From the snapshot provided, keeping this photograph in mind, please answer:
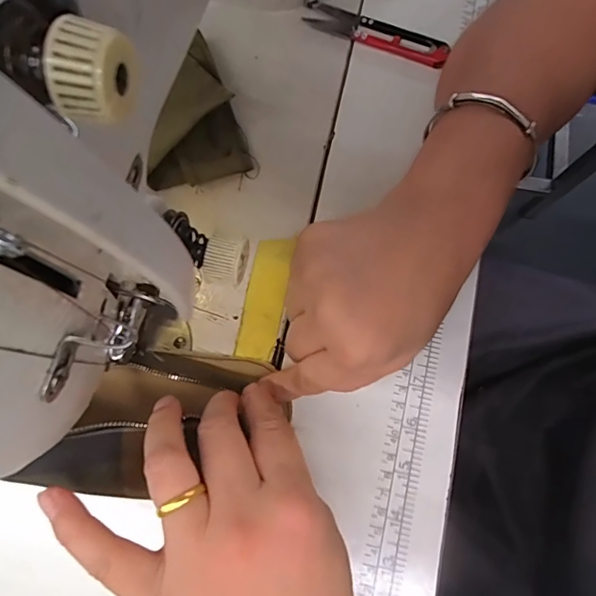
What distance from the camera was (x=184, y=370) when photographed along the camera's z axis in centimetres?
26.4

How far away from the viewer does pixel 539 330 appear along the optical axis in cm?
41.5

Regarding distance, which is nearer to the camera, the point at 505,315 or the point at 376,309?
the point at 376,309

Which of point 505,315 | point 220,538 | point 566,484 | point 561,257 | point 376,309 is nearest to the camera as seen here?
point 220,538

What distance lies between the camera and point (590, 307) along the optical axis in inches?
17.33

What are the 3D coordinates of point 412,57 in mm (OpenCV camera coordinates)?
(82, -172, 317)

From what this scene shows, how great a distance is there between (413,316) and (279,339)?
95mm

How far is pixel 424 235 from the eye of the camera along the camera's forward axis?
21.5 cm

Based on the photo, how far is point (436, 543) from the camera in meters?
0.25

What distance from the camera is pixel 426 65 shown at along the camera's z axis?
1.035ft

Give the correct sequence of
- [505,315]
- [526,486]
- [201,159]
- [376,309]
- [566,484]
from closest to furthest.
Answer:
[376,309], [201,159], [566,484], [526,486], [505,315]

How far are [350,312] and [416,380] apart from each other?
3.66 inches

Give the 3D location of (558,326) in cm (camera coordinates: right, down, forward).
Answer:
(24.5, 2.7, 41.6)

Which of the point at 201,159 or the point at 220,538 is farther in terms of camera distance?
the point at 201,159

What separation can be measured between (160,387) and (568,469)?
0.993 feet

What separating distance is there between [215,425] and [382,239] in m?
0.12

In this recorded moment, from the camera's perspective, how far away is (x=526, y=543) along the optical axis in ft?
1.21

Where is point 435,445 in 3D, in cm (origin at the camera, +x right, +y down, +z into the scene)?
(8.1, 8.7, 26.0)

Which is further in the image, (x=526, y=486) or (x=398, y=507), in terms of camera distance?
(x=526, y=486)

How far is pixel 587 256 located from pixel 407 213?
1.08 m

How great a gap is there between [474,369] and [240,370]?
0.25 m

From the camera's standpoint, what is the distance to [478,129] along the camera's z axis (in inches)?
9.20

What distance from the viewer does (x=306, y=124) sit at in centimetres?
30.6
